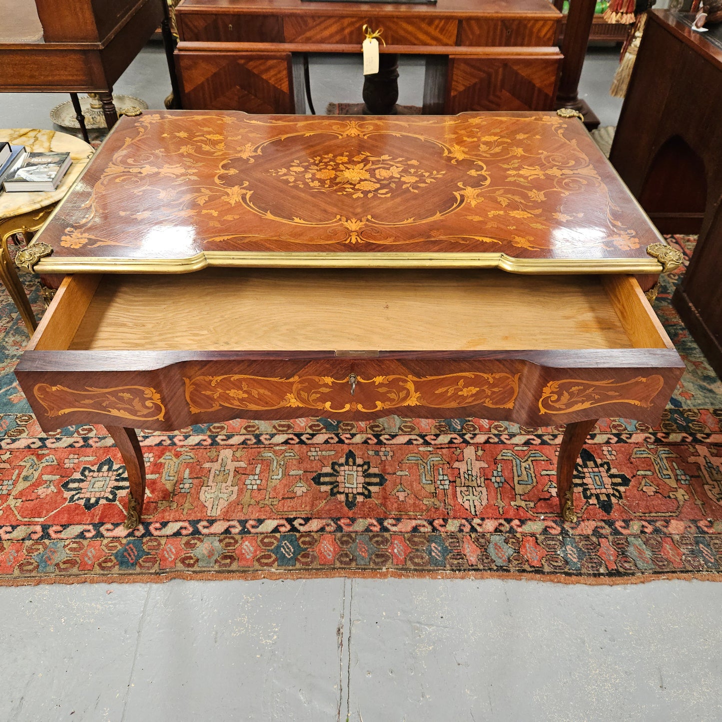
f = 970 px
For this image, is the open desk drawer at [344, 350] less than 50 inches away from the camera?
no
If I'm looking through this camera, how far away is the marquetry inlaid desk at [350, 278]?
about 206.6 centimeters
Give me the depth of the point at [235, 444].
about 233.9 centimeters
